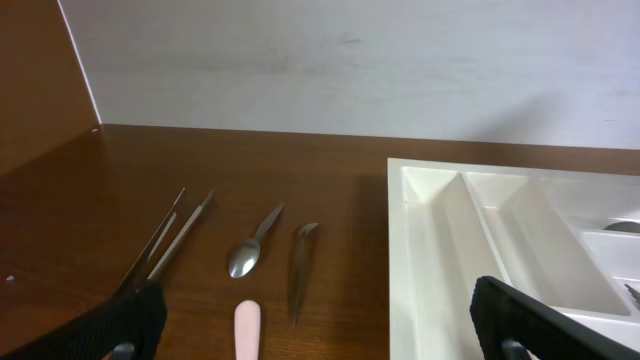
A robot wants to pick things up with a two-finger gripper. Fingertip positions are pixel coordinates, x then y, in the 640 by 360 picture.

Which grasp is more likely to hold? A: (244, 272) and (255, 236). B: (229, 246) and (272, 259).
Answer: B

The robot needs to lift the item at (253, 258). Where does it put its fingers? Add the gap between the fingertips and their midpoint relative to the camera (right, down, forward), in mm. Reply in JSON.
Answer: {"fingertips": [[230, 249], [269, 261]], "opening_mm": 48, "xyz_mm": [-76, 79, 345]}

